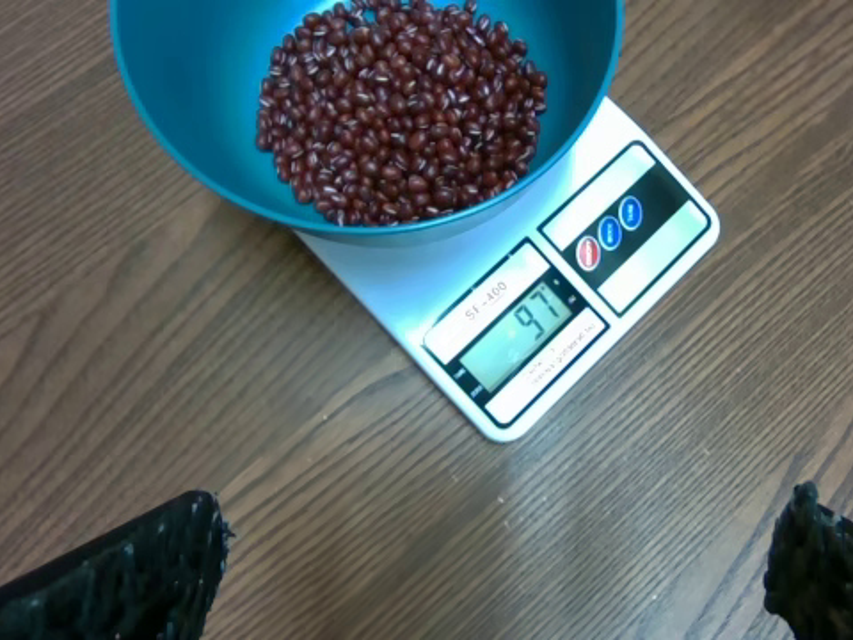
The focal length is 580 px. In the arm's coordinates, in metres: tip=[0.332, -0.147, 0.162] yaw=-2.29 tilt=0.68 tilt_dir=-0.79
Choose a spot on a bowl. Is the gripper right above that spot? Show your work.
Bowl: at (187, 143)
Spot straight below the gripper: (484, 478)
Gap right in the image ~ -0.100 m
Gap up in the image ~ 0.110 m
Image right, in the arm's axes = (cos(yaw), sin(yaw)) = (cos(-2.29), sin(-2.29)) = (-0.659, -0.752)
Image up, in the arm's axes = (-sin(yaw), cos(yaw)) = (0.752, -0.659)
Move = gap right * image right + gap up * image up = -0.100 * (-0.659, -0.752) + 0.110 * (0.752, -0.659) = (0.149, 0.003) m
New position = tip + move = (0.332, -0.147) + (0.149, 0.003) = (0.481, -0.144) m
Distance to move = sqrt(0.149**2 + 0.003**2) = 0.149 m
Lined up (within 0.02 m)? 0.149 >= 0.02, so no
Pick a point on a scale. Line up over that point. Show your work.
Scale: at (647, 233)
Spot straight below the gripper: (484, 478)
Gap right in the image ~ 0.075 m
Gap up in the image ~ 0.112 m
Image right, in the arm's axes = (cos(yaw), sin(yaw)) = (cos(-2.29), sin(-2.29)) = (-0.659, -0.752)
Image up, in the arm's axes = (-sin(yaw), cos(yaw)) = (0.752, -0.659)
Move = gap right * image right + gap up * image up = 0.075 * (-0.659, -0.752) + 0.112 * (0.752, -0.659) = (0.035, -0.130) m
New position = tip + move = (0.332, -0.147) + (0.035, -0.130) = (0.367, -0.277) m
Distance to move = sqrt(0.035**2 + (-0.130)**2) = 0.135 m
Lined up already (within 0.02 m)? 0.135 >= 0.02, so no
